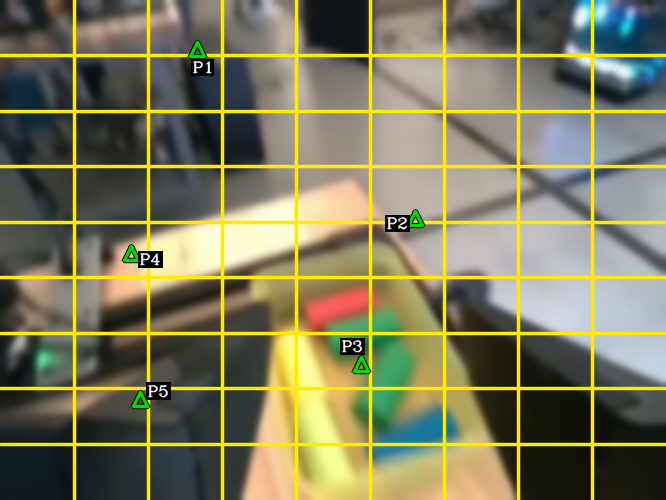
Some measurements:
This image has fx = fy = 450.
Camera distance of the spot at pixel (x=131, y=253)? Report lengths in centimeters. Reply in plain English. About 51.5 centimetres.
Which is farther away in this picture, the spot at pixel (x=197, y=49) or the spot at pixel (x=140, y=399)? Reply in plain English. The more distant is the spot at pixel (x=197, y=49).
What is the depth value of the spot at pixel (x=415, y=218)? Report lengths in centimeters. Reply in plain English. About 182.4 centimetres from the camera.
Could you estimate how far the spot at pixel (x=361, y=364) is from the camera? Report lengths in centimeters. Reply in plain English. That's 37.6 centimetres.
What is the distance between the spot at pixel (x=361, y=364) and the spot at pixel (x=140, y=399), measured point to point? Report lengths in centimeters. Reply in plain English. About 32.8 centimetres apart.
